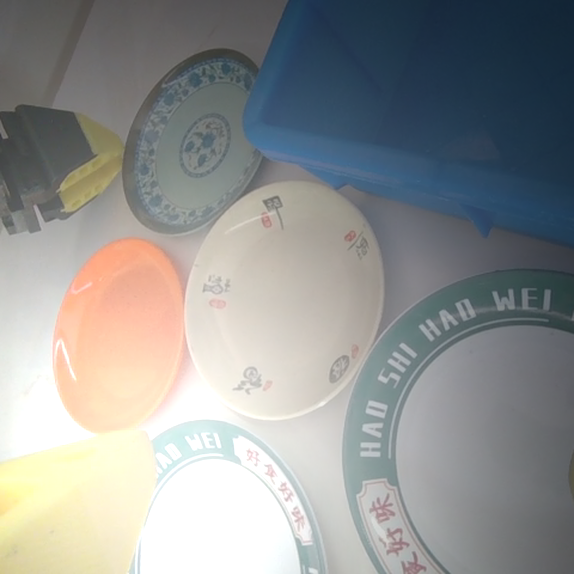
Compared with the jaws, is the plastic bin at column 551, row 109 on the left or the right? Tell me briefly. Right, that's it.
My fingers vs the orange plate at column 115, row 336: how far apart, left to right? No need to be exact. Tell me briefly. About 20 cm left, I think.
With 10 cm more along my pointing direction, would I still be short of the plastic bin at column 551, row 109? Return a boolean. True
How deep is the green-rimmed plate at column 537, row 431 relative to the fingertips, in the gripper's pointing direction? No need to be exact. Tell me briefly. 10 cm in the pointing direction.
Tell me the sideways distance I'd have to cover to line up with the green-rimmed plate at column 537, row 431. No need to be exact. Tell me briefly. For the green-rimmed plate at column 537, row 431: 8 cm right.
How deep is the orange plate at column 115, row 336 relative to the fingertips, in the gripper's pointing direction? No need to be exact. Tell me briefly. About 24 cm.
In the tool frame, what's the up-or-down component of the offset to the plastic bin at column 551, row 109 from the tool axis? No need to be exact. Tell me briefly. A correction of 4 cm up.
